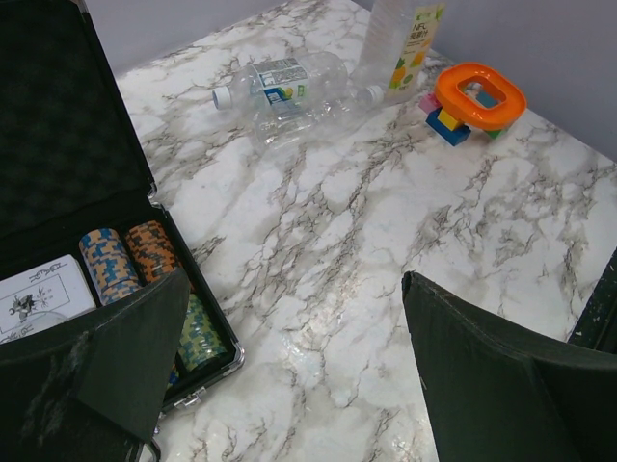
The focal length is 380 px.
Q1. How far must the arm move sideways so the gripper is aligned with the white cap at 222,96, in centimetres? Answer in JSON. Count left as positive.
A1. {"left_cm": 11.4}

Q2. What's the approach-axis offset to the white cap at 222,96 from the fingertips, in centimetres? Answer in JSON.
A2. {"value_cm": 39.2}

